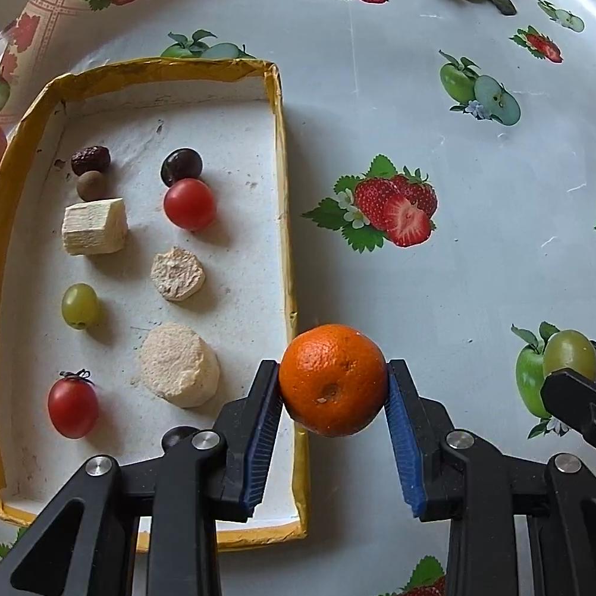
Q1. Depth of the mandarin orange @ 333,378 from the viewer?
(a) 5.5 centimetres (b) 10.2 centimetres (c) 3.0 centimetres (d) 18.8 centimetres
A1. (b)

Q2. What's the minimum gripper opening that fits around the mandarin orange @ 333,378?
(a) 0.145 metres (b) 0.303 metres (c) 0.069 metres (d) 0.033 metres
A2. (d)

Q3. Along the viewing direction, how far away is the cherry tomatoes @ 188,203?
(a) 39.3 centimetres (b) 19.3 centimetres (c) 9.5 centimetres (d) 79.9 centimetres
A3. (b)

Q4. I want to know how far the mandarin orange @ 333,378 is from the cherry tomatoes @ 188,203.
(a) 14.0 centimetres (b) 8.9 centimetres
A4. (a)

